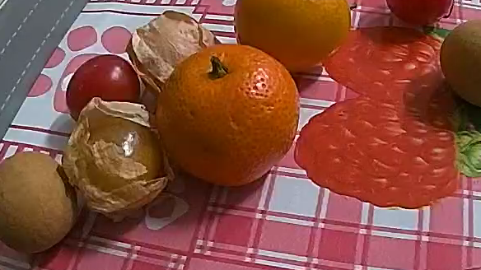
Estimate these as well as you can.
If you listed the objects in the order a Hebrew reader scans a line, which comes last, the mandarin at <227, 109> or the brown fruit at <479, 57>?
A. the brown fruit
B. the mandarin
B. the mandarin
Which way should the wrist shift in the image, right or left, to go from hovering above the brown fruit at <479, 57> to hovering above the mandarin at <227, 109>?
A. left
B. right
A. left
